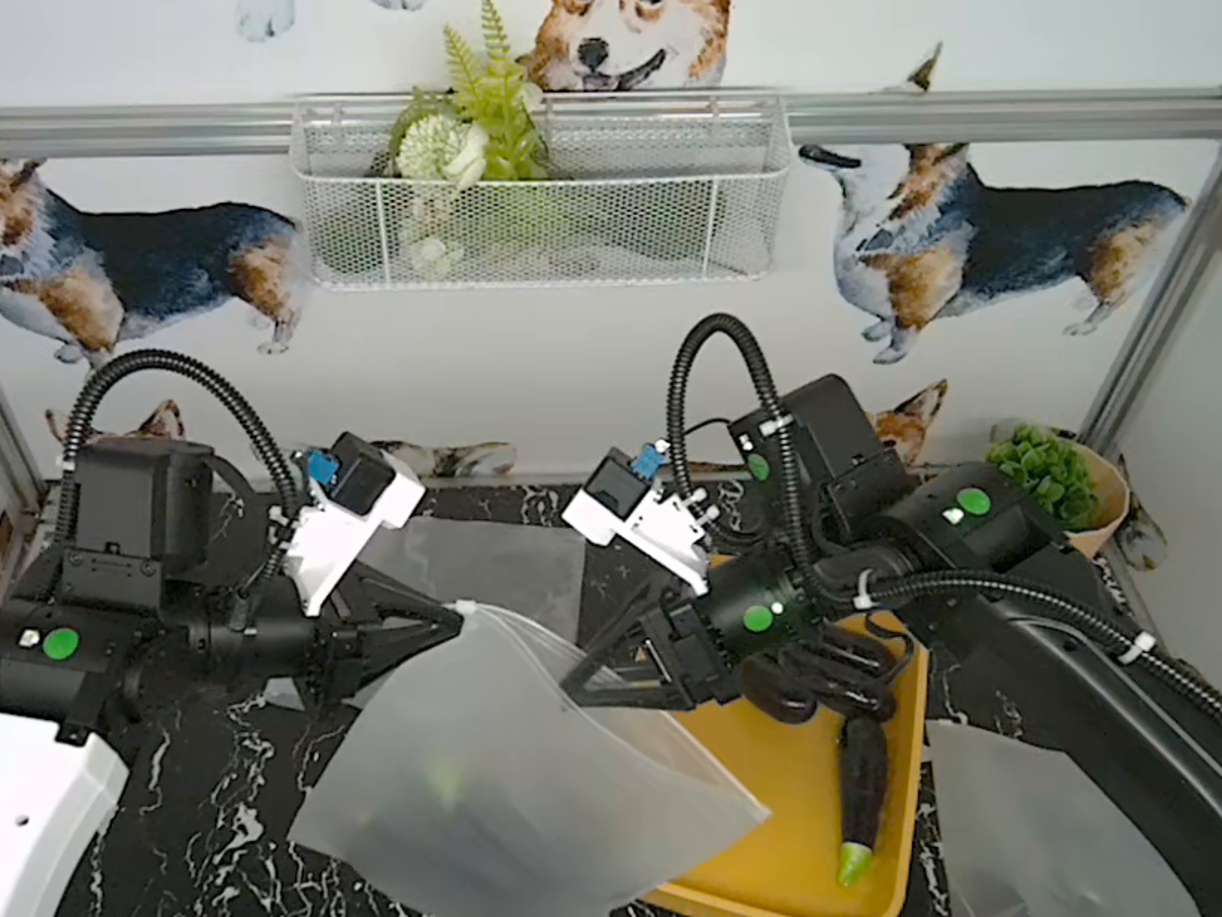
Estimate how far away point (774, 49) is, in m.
0.929
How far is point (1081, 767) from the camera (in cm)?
50.8
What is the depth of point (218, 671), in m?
0.584
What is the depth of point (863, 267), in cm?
109.2
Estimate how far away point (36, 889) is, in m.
0.455
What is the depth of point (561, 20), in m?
0.901
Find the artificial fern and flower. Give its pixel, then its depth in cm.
(486, 124), 83.3 cm
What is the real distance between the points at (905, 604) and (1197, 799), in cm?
14.3
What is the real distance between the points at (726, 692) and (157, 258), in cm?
73.7
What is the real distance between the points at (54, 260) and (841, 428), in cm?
80.2
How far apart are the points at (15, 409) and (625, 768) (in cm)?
86.9
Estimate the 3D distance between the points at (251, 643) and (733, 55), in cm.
66.8
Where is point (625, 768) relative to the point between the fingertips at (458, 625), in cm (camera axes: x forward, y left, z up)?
-1.2, -9.9, -8.4
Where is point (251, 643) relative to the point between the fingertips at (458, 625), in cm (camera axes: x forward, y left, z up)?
-8.6, 10.4, -0.6
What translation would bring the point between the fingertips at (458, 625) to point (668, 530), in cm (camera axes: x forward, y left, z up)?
-3.4, -12.1, 5.6
